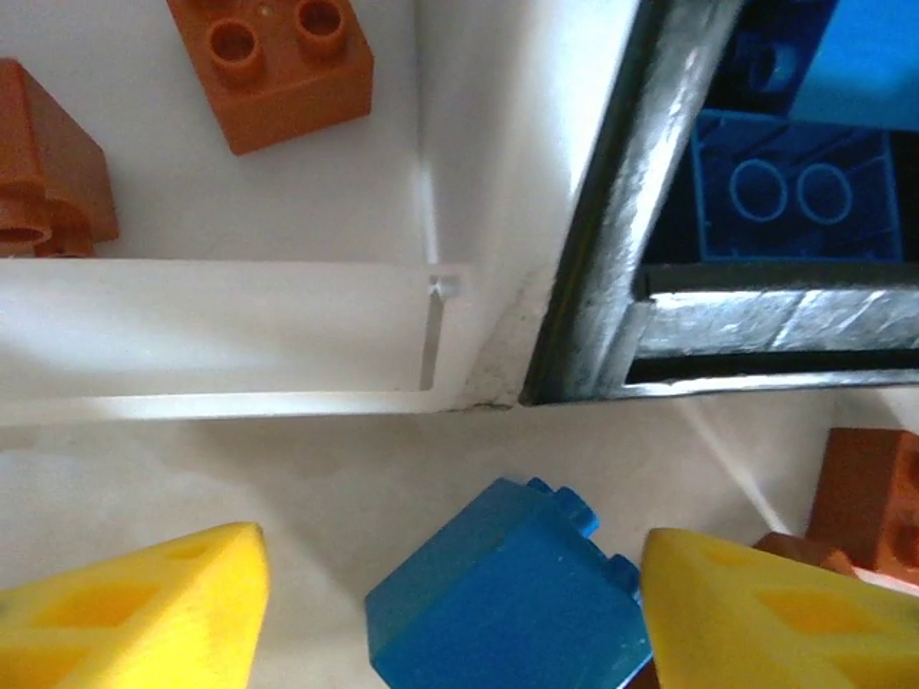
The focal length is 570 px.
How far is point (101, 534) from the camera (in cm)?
10.9
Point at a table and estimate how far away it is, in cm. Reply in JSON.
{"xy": [287, 474], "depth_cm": 11.6}
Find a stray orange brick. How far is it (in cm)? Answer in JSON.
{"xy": [876, 495], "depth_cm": 12.1}
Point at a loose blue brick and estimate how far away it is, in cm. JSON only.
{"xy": [496, 610], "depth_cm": 8.9}
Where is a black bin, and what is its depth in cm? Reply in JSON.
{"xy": [610, 244], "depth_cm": 7.4}
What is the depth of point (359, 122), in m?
0.125
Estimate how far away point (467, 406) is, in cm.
9.3
